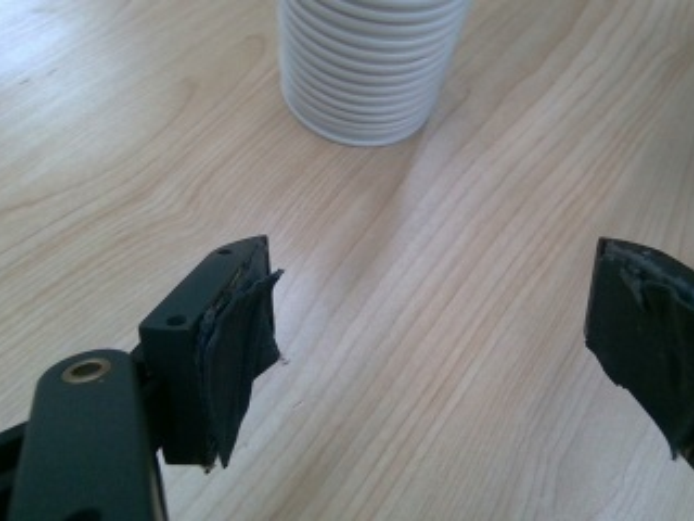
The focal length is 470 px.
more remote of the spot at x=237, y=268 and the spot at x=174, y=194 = the spot at x=174, y=194
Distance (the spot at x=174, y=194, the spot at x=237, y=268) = 0.12 m
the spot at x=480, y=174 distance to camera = 0.21 m
